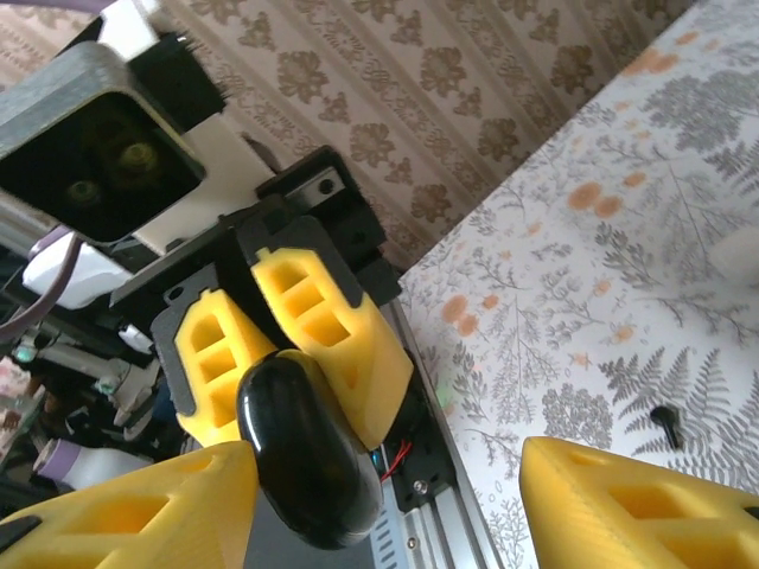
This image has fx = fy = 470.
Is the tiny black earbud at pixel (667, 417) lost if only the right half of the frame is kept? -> no
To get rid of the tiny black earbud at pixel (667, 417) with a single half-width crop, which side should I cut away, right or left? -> right
